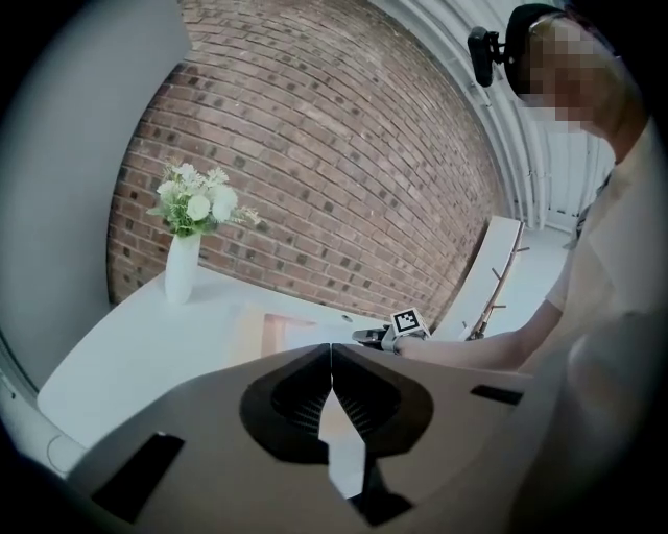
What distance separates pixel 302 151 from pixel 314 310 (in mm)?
637

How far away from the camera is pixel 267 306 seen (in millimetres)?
530

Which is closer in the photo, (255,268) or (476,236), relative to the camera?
(255,268)

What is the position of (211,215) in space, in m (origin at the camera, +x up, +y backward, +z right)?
(0.093, -0.236, -0.215)

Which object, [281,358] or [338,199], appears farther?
[338,199]

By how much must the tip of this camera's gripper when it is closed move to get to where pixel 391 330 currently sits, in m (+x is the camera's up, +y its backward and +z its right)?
(-0.097, -0.237, 0.137)

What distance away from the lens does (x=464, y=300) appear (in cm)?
109.7

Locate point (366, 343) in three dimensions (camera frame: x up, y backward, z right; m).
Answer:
(-0.208, -0.396, 0.097)

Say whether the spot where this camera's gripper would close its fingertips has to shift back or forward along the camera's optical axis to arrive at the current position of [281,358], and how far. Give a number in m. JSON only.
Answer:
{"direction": "back", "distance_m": 0.030}

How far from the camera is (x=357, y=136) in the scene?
1.763 ft

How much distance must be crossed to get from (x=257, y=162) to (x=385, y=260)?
726mm

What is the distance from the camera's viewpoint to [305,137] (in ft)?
1.584

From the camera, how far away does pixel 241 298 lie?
484 millimetres

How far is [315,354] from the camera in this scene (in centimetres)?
9.0

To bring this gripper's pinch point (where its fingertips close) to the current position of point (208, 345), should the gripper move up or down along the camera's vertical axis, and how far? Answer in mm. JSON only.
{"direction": "down", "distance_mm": 115}

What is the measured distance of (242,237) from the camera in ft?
1.769

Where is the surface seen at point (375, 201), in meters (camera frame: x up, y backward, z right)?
(0.296, -0.670, 0.200)

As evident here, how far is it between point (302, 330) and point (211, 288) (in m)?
0.328

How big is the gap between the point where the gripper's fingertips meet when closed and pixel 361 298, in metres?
0.758

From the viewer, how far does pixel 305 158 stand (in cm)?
51.3

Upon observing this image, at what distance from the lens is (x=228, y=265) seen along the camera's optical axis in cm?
55.2

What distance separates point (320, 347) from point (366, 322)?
0.764m

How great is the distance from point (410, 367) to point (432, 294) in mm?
1282

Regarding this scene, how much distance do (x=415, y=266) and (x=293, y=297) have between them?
74.3cm

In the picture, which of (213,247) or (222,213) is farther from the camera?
(213,247)

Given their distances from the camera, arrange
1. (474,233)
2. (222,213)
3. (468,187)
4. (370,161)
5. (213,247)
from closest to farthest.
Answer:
1. (222,213)
2. (213,247)
3. (370,161)
4. (468,187)
5. (474,233)

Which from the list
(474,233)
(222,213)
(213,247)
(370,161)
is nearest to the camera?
(222,213)
